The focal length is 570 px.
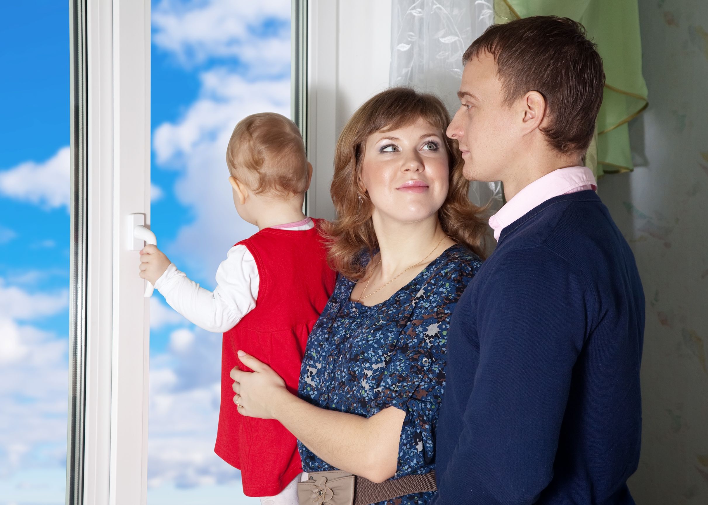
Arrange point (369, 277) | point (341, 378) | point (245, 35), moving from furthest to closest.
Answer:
point (245, 35)
point (369, 277)
point (341, 378)

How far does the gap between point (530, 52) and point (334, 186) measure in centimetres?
74

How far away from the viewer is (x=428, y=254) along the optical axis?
52.7 inches

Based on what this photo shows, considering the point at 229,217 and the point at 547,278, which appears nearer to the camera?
the point at 547,278

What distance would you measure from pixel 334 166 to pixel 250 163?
0.87ft

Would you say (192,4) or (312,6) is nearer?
(192,4)

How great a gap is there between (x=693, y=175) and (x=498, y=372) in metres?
1.69

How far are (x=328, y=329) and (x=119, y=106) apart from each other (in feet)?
2.37

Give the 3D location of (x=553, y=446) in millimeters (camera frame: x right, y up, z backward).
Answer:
(253, -246, -722)

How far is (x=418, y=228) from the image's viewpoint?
1.33 meters

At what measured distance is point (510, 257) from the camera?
2.50ft

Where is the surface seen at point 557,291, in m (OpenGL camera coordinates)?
(0.26, -0.05, -0.72)

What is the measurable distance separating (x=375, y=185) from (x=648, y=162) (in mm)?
1336

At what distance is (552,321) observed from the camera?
714mm

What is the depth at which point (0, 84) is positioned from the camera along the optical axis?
47.2 inches

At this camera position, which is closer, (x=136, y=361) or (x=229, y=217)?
(x=136, y=361)

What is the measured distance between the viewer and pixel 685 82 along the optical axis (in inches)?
79.9

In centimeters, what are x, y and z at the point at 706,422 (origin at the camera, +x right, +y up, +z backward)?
(121, -58, -196)

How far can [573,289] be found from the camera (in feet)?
2.39

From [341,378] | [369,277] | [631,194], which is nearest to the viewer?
[341,378]

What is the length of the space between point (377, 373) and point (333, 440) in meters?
0.16

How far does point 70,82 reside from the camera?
4.30ft

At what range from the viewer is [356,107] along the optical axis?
6.39ft
